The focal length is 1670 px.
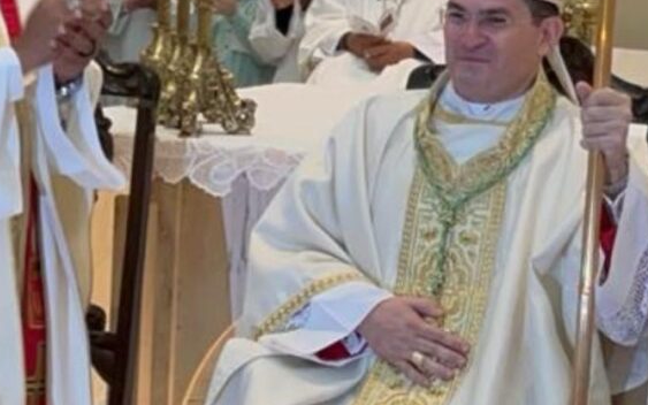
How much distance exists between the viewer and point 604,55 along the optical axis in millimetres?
2356

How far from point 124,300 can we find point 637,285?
3.25 feet

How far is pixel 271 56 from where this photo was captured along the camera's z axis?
234 inches

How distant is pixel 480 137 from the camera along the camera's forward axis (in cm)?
279

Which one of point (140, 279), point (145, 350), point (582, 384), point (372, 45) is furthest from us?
point (372, 45)

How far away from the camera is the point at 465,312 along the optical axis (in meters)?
2.71

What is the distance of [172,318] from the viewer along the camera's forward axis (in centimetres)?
378

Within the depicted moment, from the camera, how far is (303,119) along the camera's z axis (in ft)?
12.6

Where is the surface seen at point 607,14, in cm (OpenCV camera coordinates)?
(39, -26, 228)

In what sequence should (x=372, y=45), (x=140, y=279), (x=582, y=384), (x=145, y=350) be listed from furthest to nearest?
(x=372, y=45) > (x=145, y=350) > (x=140, y=279) > (x=582, y=384)

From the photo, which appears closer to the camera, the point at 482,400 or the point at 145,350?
the point at 482,400

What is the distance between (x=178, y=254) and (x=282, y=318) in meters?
1.06

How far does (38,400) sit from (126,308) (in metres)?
0.32

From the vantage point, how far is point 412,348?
2641 mm

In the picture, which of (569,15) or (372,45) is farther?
(372,45)

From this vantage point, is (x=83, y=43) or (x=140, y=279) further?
(x=140, y=279)

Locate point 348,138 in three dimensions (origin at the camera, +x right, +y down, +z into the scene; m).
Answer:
(0.04, -0.11, 2.87)

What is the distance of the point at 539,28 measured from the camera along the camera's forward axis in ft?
8.89

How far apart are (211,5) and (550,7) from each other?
1129mm

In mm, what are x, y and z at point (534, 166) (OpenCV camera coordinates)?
(347, -60, 2744)

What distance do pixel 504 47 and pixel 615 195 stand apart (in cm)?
31

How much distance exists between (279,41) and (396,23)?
32.8 inches

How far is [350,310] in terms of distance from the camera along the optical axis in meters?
2.67
